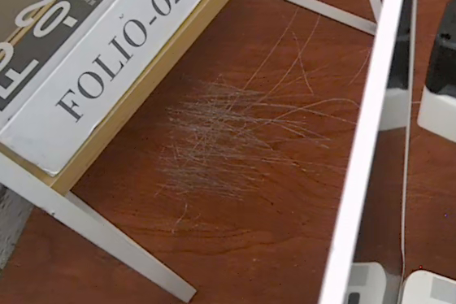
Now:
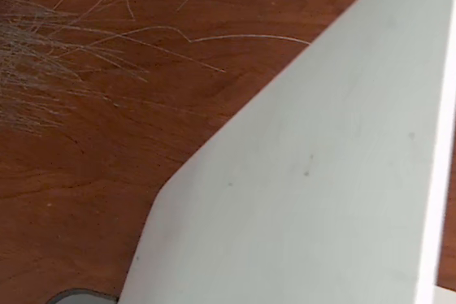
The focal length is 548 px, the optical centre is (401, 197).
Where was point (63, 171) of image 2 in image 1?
[263, 230]
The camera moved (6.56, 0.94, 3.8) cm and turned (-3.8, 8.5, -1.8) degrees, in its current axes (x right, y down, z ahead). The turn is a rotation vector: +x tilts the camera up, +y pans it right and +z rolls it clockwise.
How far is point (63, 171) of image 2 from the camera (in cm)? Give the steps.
Match in image 1: (263, 230)
Lens distortion: small
With the camera's turn undone = (263, 230) rotated by (3.8, -8.5, 1.8) degrees = (172, 188)
Parallax in x = 172 - 63 = 109 px
Pixels from centre = 172 - 401 = -229 px
Depth = (focal length * move right - pixels from centre * move ahead) / parallax = (548 * 6.56 - (-229) * 3.8) / 109 = (3594.88 - (-870.2)) / 109 = 4465.08 / 109 = 41.0 cm
